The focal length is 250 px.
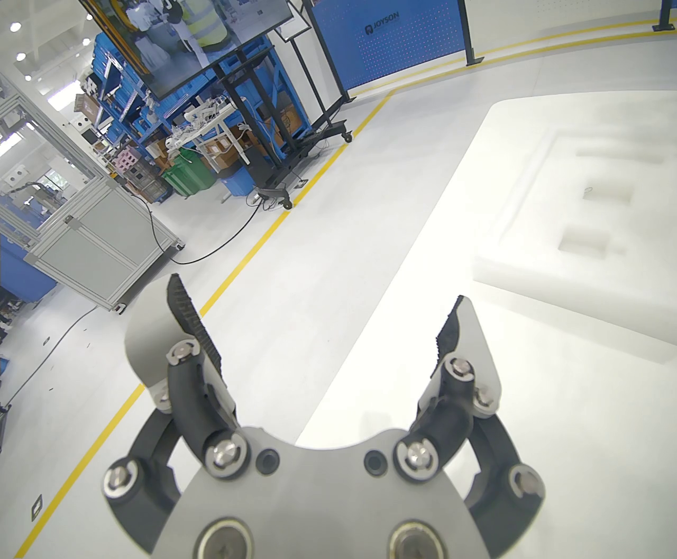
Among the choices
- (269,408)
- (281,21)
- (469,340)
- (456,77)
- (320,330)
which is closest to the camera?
(469,340)

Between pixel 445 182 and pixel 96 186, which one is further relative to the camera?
pixel 96 186

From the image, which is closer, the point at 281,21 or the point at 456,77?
the point at 281,21

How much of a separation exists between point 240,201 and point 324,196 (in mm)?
1299

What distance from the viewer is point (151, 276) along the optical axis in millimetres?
2594

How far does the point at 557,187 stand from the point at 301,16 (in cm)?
285.7

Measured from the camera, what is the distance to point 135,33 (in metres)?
1.189

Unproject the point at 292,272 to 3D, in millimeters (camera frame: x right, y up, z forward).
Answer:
(-195, 70, 1540)

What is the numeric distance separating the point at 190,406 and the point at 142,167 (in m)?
5.974

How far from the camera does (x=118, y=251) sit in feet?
7.457

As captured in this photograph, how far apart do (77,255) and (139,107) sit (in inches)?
103.76

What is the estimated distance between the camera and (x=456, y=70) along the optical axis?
2.351 m

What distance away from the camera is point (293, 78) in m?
2.765

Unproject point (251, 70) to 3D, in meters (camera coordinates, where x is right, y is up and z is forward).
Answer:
(-0.558, 1.631, 1.856)

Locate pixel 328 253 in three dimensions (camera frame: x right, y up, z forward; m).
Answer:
(0.023, 0.176, 1.493)

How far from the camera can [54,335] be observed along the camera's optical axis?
2.883 metres

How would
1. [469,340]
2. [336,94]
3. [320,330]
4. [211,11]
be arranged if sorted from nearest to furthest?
[469,340]
[320,330]
[211,11]
[336,94]

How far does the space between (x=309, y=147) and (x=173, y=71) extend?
1.342 m

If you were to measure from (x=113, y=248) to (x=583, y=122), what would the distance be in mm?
3015

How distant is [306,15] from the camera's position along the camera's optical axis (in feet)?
8.749

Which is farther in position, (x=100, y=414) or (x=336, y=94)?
(x=336, y=94)

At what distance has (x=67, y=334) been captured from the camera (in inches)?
104.54

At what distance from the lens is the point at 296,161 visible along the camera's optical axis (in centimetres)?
240.1
